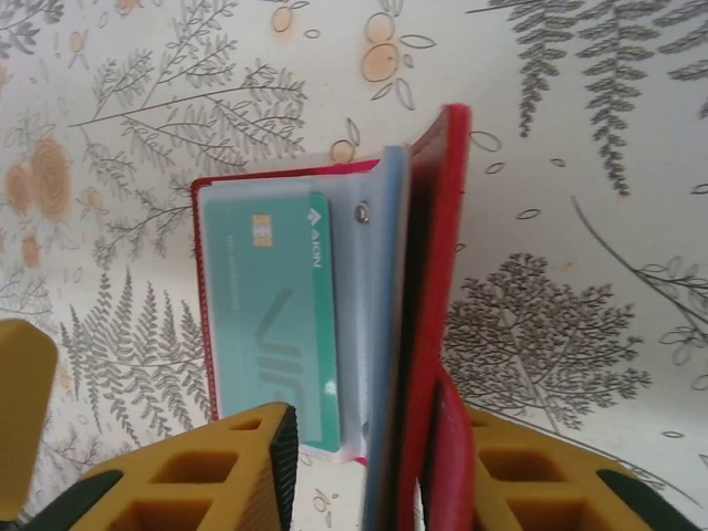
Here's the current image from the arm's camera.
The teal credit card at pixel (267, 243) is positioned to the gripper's left.
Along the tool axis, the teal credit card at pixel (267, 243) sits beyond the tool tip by 6.8 centimeters.
